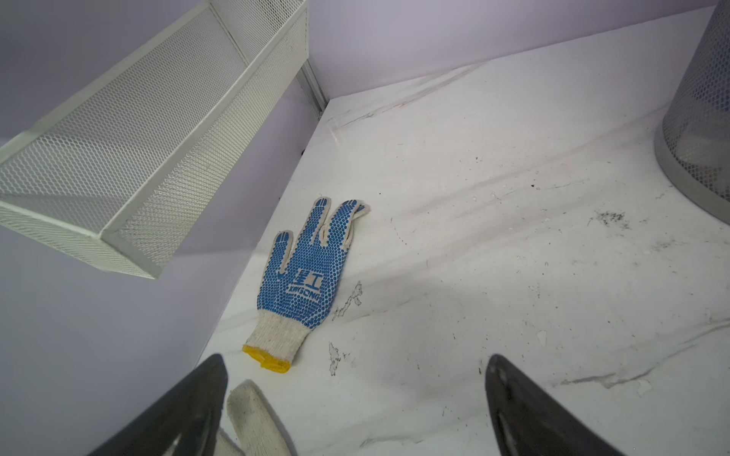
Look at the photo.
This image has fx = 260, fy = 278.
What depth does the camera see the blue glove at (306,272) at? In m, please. 0.315 m, roughly.
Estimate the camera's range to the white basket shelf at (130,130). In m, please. Somewhere near 0.264 m.
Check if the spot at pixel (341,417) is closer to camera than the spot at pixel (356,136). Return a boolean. True
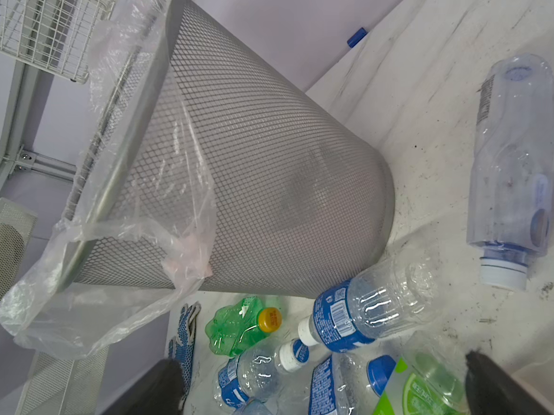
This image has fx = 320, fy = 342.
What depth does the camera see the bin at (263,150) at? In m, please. 0.252 m, roughly.
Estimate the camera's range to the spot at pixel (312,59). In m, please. Somewhere near 0.579 m.
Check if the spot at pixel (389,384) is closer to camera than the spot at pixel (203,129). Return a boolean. False
